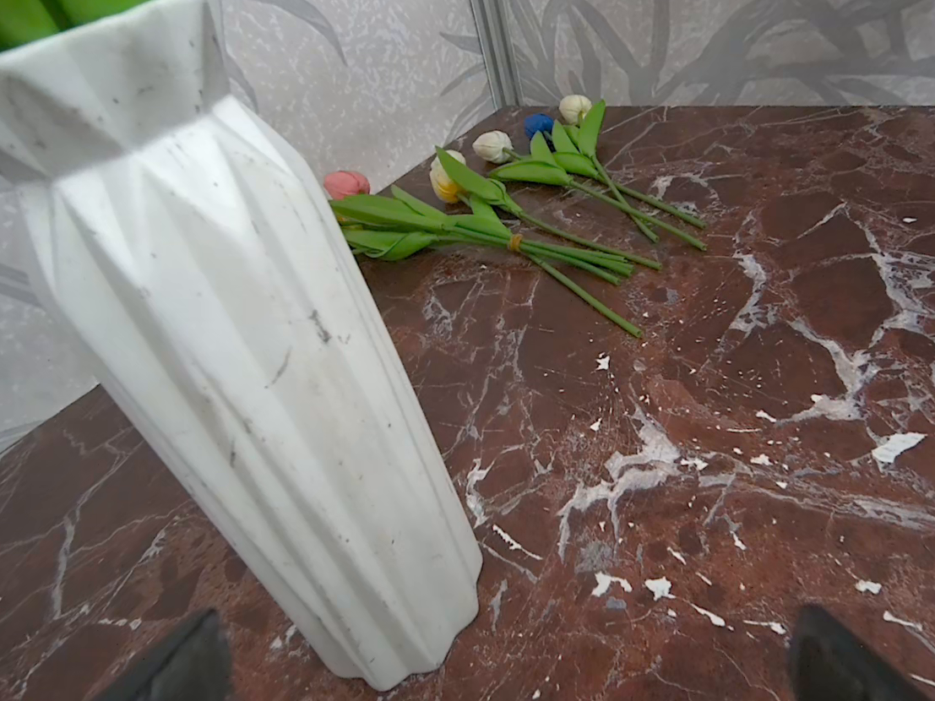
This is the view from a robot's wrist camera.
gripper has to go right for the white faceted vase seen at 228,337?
no
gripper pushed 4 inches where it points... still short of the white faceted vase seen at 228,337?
no
